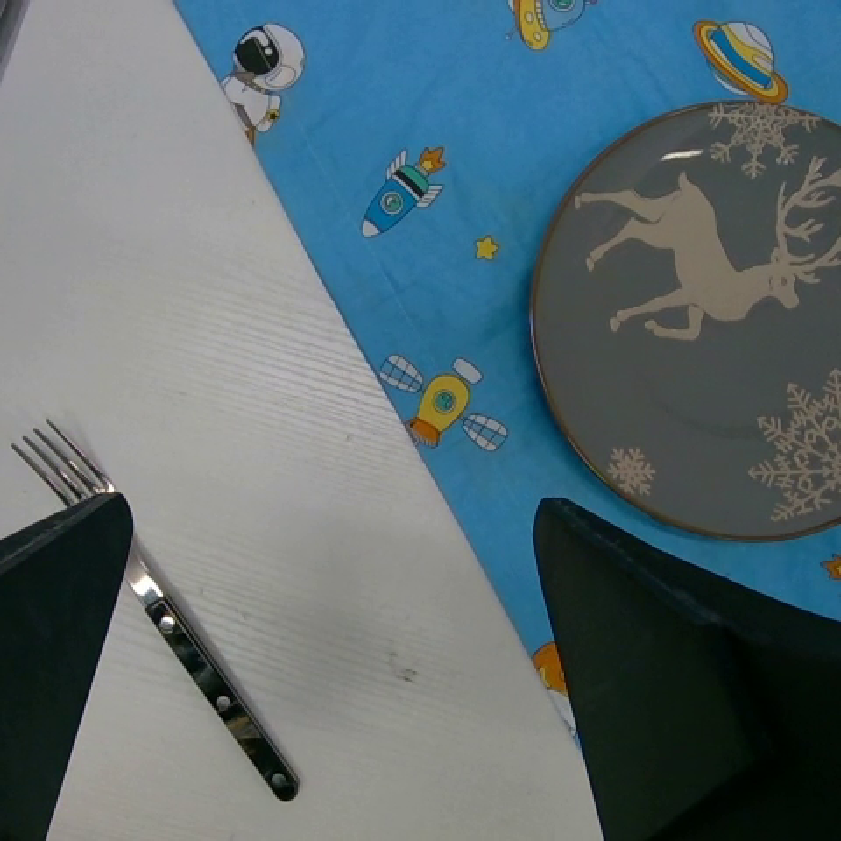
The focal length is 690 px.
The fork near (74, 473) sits 0.34 metres from the camera.
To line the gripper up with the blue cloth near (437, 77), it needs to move 0.04 metres right.
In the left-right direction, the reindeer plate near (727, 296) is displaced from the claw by 0.19 metres right.
